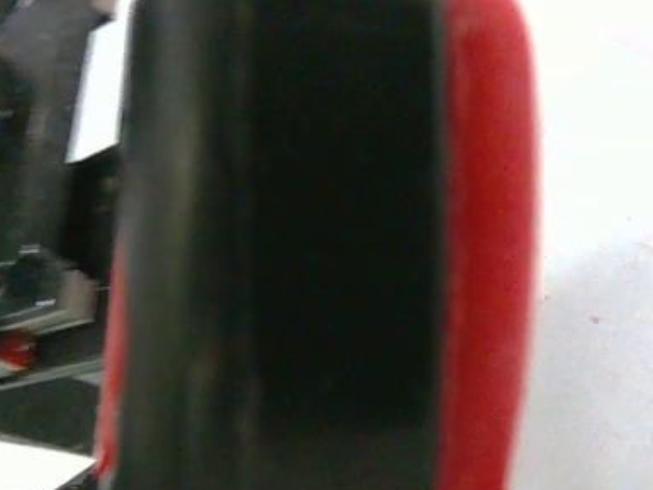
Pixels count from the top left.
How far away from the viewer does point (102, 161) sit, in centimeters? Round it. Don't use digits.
Fifteen centimetres

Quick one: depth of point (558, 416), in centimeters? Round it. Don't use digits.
Thirty-six centimetres

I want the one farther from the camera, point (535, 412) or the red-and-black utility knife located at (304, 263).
Point (535, 412)

